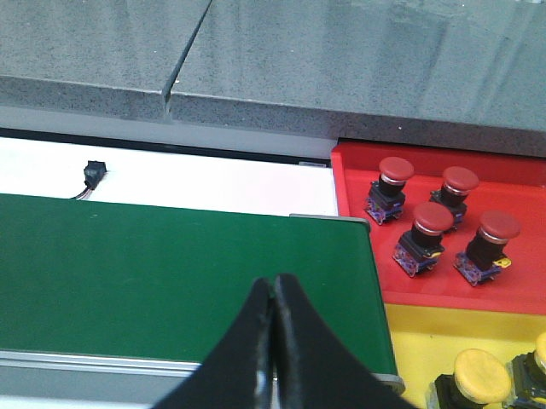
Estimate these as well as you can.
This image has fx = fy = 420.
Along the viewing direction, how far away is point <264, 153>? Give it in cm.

58.1 centimeters

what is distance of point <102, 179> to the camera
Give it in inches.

20.5 inches

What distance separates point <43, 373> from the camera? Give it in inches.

11.7 inches

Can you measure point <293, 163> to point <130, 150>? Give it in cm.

22.3 centimeters

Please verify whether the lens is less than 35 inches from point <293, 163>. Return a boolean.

true

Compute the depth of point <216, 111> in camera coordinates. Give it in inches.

20.4 inches

